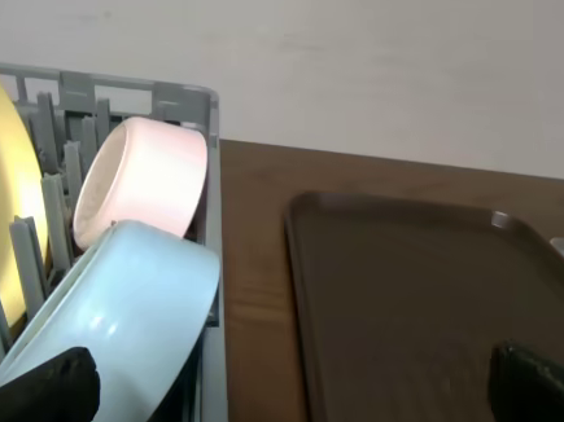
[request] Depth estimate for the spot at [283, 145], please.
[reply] 0.613 meters.
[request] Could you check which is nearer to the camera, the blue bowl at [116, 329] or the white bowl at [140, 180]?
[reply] The blue bowl.
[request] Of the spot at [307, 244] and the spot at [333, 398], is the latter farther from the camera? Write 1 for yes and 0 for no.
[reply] 0
